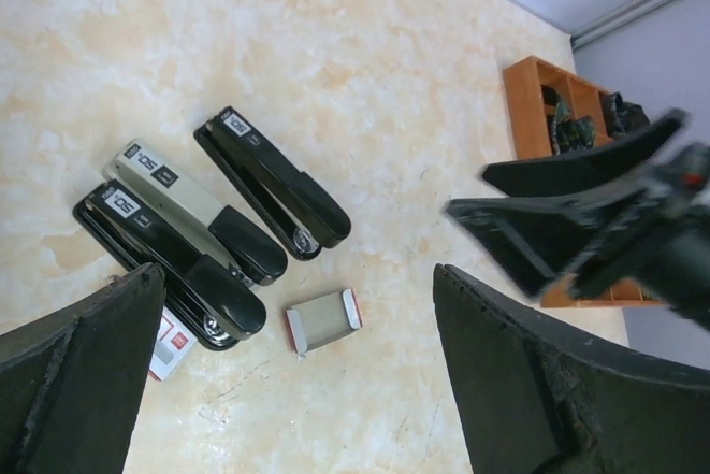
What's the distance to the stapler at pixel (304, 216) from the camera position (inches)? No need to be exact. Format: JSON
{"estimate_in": 15}
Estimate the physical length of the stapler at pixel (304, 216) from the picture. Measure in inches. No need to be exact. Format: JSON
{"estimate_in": 6}
